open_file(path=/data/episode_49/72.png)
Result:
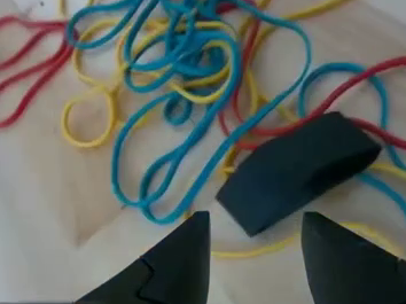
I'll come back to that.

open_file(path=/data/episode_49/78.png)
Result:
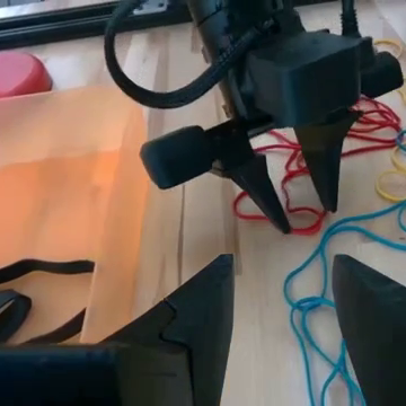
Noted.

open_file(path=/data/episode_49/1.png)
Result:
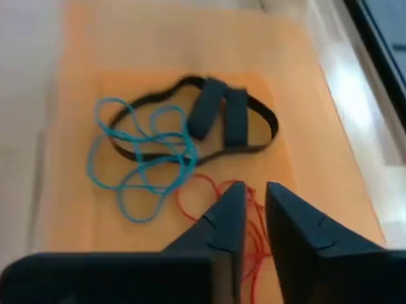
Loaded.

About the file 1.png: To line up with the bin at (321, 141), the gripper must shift right.
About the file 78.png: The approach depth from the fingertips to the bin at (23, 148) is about 0.254 m.
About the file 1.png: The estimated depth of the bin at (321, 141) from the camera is 0.279 m.
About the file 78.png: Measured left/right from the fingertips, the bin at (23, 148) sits 0.233 m left.
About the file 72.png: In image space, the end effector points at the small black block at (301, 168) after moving up.
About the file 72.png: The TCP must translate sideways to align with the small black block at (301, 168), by 0.014 m right.
